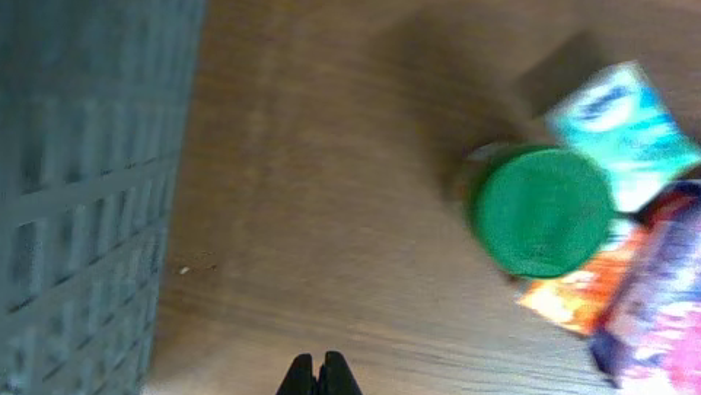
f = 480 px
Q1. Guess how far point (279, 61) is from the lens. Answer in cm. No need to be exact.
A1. approximately 31 centimetres

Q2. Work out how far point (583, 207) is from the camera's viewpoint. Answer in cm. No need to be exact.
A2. approximately 24 centimetres

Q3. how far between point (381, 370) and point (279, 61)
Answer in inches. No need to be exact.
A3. approximately 9 inches

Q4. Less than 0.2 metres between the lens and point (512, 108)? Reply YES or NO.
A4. NO

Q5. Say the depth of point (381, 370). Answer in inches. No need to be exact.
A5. approximately 13 inches

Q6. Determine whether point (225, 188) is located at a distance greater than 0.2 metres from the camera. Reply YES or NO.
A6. YES

